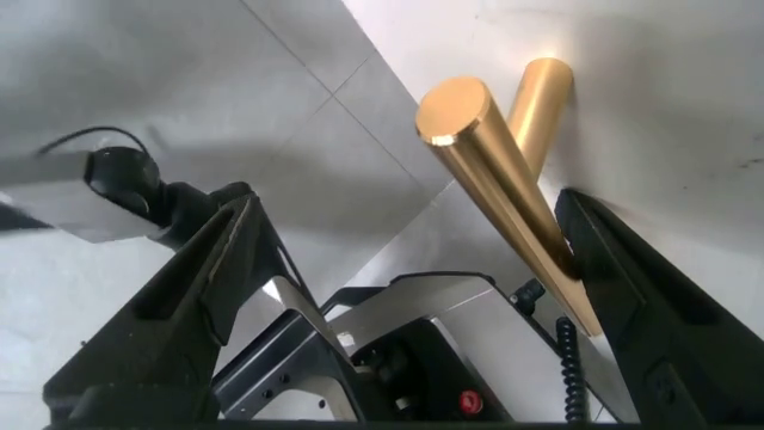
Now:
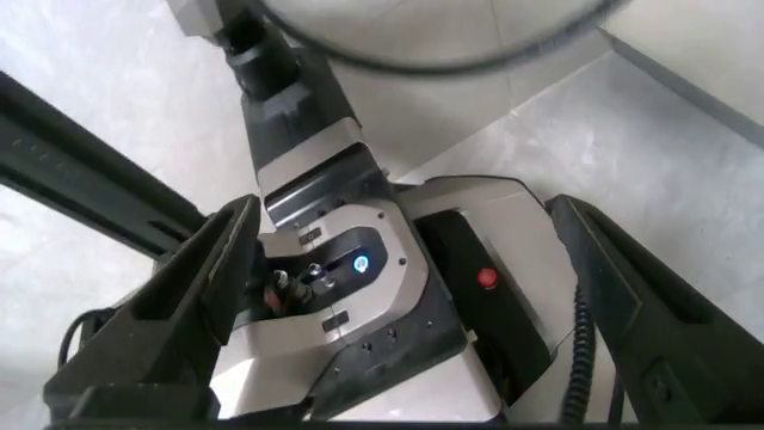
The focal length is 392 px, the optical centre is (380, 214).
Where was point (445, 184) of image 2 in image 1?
[412, 285]
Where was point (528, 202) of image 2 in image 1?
[498, 302]
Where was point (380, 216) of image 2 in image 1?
[321, 405]
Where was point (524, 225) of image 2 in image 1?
[499, 330]
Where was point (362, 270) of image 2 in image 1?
out of view
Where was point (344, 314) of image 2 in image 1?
out of view
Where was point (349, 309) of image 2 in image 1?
out of view
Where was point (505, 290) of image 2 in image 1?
[492, 412]
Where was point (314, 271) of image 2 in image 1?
out of view
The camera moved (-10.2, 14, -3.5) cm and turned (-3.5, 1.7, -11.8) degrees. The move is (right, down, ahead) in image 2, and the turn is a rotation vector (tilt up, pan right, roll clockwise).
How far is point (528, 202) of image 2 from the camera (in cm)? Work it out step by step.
In image 1: (498, 302)
Lens distortion: small
Corrected for the turn = (498, 302) rotated by (3.5, -1.7, 11.8) degrees = (466, 297)
Disparity in y = 297 - 202 = 95 px
Pixels from centre = 297 - 214 = 83 px
Depth = (focal length · move down - pixels from centre · move ahead) / disparity = (392 · 14 - 83 · (-3.5)) / 95 = (5488 - (-290.5)) / 95 = 5778.5 / 95 = 60.8 cm
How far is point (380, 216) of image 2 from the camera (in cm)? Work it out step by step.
In image 1: (321, 405)
Lens distortion: small
Corrected for the turn = (321, 405) rotated by (3.5, -1.7, 11.8) degrees = (276, 361)
Disparity in y = 361 - 216 = 145 px
Pixels from centre = 361 - 214 = 147 px
Depth = (focal length · move down - pixels from centre · move ahead) / disparity = (392 · 14 - 147 · (-3.5)) / 145 = (5488 - (-514.5)) / 145 = 6002.5 / 145 = 41.4 cm
